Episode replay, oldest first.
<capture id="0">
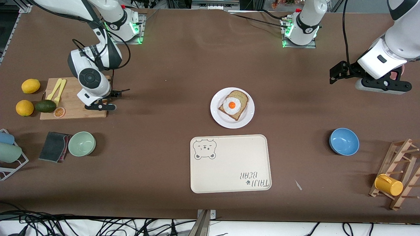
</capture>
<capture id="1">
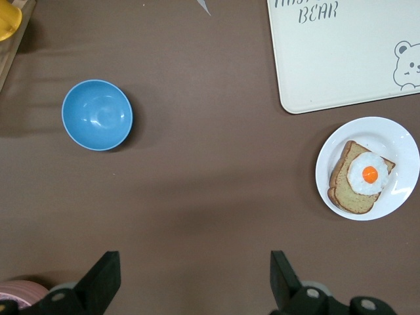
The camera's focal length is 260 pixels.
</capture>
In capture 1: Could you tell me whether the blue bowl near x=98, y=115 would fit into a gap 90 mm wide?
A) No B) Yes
A) No
